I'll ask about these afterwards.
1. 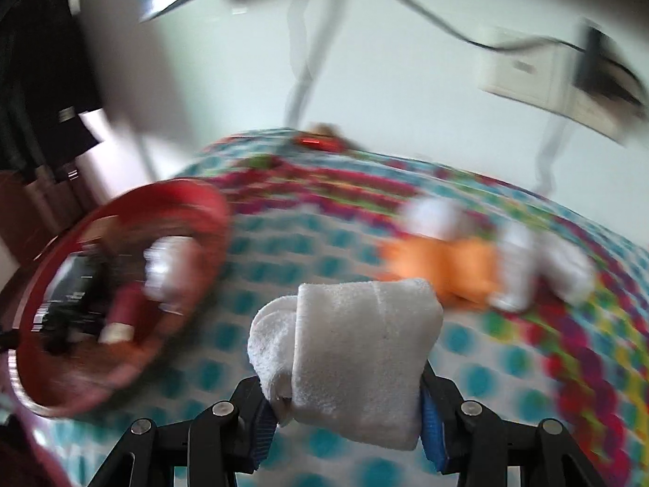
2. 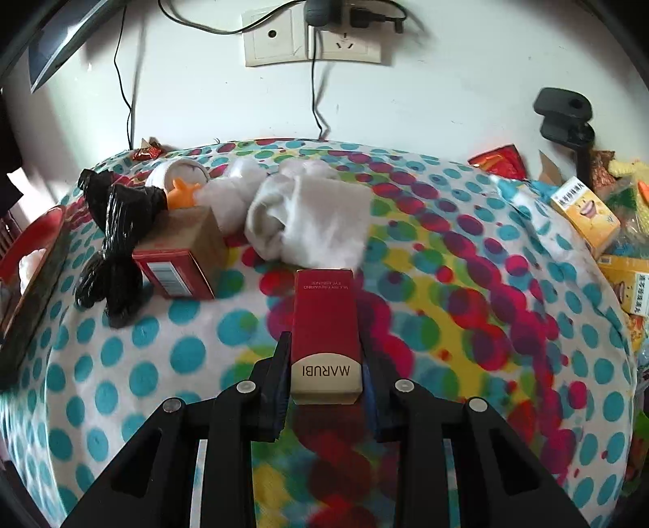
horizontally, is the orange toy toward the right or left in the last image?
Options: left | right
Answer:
left
